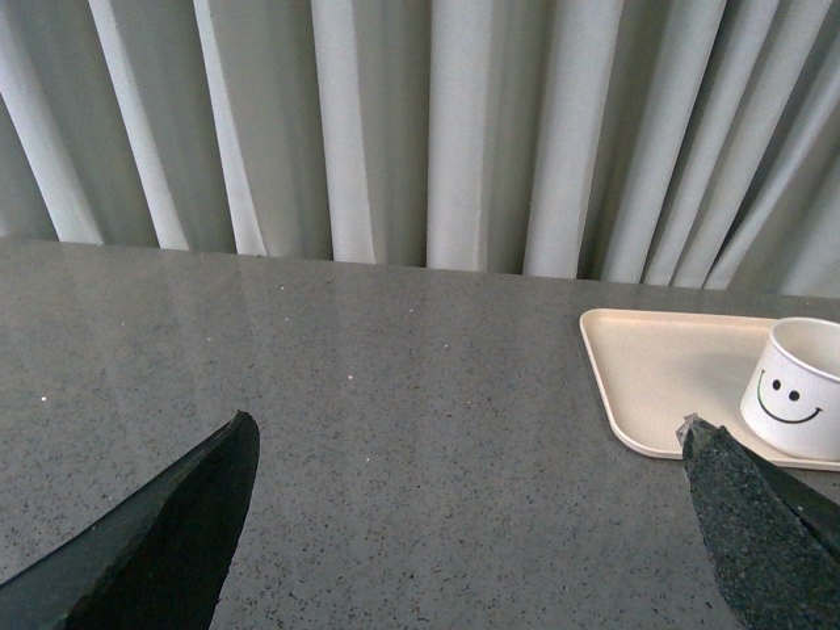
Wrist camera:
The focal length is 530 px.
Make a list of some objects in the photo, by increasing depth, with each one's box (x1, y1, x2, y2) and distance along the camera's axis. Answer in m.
- white smiley face mug: [740, 318, 840, 461], 0.404 m
- beige tray: [580, 308, 840, 471], 0.521 m

